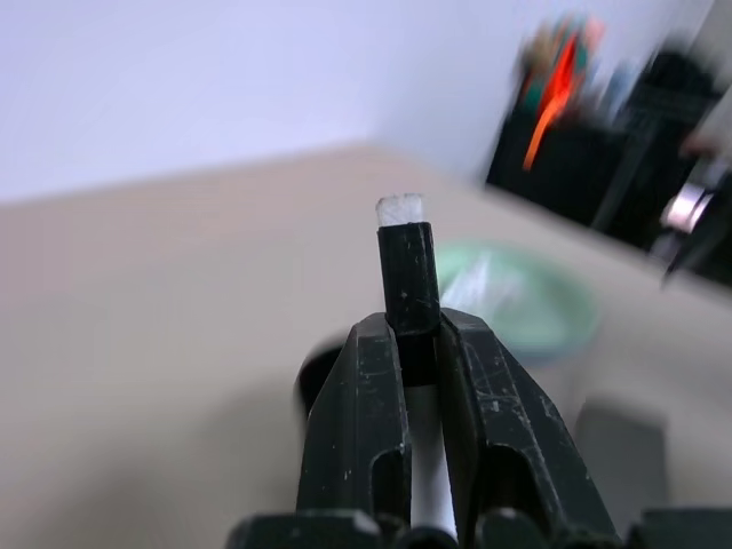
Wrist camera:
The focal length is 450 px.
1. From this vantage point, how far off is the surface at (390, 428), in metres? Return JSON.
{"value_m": 0.062}
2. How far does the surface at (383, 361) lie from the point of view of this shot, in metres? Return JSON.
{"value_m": 0.074}
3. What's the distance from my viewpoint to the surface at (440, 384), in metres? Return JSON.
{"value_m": 0.091}
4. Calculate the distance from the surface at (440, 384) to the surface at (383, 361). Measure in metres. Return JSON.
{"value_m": 0.022}
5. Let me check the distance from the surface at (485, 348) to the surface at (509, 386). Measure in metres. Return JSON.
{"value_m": 0.009}
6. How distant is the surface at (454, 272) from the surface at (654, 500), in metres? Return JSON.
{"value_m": 0.246}
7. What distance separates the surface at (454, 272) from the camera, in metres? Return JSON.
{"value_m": 0.456}
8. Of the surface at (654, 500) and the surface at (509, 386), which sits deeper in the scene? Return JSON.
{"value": "surface at (654, 500)"}
